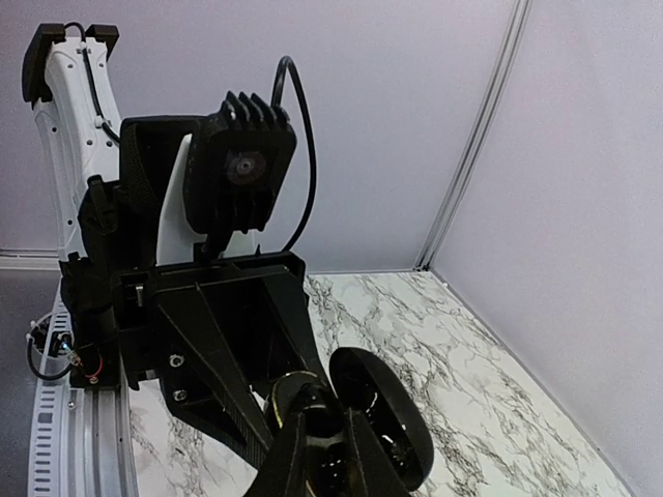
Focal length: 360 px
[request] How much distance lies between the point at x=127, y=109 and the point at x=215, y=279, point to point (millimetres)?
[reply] About 491 millimetres
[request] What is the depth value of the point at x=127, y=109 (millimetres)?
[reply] About 488 millimetres
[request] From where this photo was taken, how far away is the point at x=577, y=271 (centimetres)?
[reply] About 57.2 centimetres
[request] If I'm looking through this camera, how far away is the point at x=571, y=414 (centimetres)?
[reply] About 53.9 centimetres
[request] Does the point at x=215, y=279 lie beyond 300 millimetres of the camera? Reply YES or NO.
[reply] NO
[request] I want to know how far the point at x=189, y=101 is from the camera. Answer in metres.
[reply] About 0.526 metres
